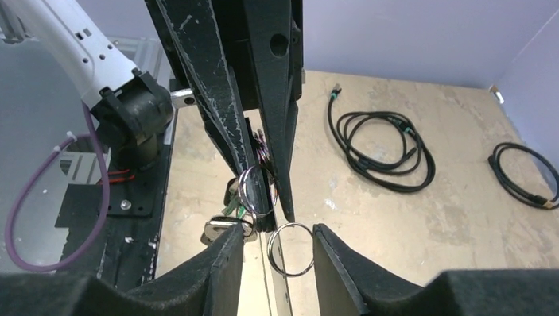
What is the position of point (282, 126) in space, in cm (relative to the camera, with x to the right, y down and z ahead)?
(0.1, -1.4, 15.4)

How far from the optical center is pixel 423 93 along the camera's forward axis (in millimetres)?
764

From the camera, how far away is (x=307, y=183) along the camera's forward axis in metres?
0.561

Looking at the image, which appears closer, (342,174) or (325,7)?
(342,174)

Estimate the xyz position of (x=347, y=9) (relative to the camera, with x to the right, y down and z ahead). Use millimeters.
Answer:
(131, -288, 668)

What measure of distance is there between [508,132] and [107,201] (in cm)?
78.2

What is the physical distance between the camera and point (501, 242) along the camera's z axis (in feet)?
1.826

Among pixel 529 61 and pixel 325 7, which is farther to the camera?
pixel 529 61

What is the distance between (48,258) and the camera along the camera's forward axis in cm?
41.7

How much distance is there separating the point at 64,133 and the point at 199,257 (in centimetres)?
53.1

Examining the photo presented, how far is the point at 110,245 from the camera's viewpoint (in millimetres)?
441

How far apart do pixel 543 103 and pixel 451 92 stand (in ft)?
0.597

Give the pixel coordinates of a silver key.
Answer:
(218, 230)

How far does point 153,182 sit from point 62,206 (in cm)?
11.9

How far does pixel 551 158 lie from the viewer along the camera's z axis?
69.6cm

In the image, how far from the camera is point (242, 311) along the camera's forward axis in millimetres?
426

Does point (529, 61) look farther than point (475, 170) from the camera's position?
Yes

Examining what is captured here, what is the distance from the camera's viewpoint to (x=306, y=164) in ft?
1.910
